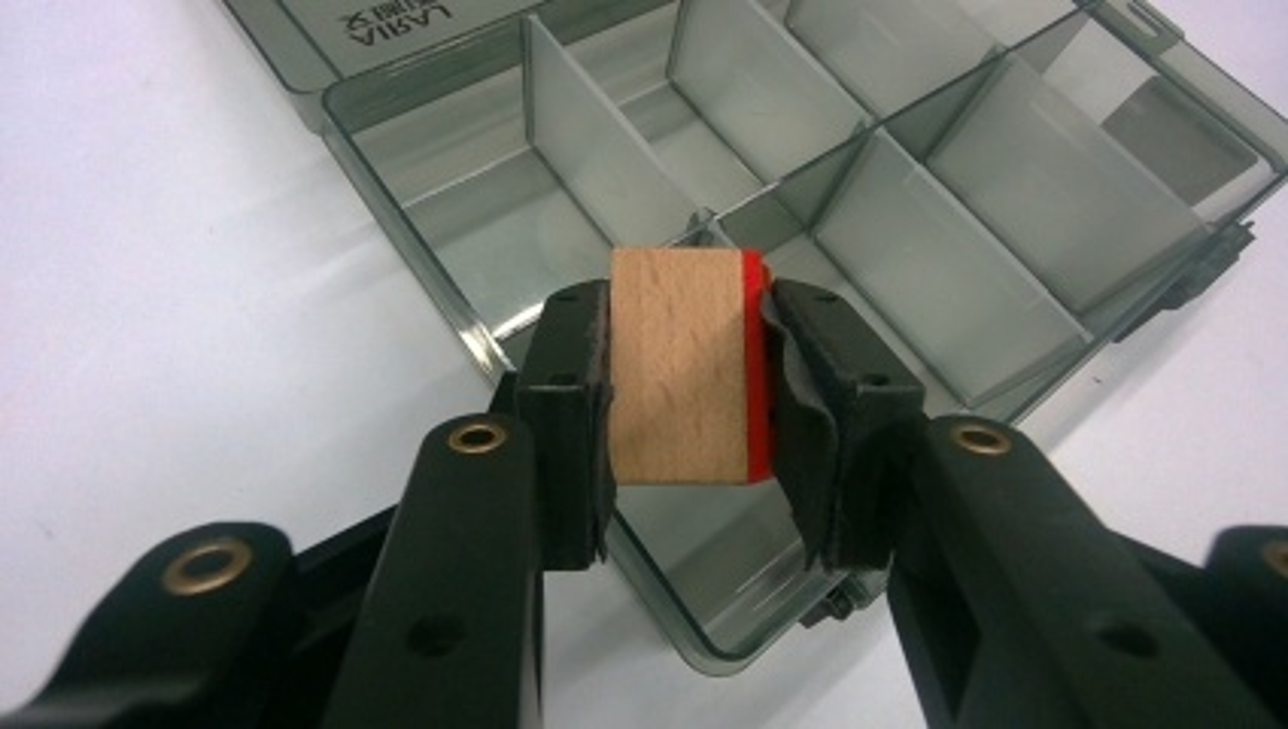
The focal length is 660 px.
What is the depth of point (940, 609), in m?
0.068
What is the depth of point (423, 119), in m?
0.169
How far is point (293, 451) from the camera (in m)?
0.140
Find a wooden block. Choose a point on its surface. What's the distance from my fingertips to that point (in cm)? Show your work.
Where the fingertips would meet: at (703, 376), depth ≈ 11.2 cm
Wooden block: at (685, 350), depth ≈ 9.0 cm
Ahead = object depth - fingertip depth = 9.0 - 11.2 = -2.2 cm
Right of the fingertips ≈ -0.4 cm
Down from the fingertips ≈ -0.4 cm
Total distance = √(ahead² + right² + down²) = √((-2.2)² + (-0.4)² + (-0.4)²) = 2.3 cm
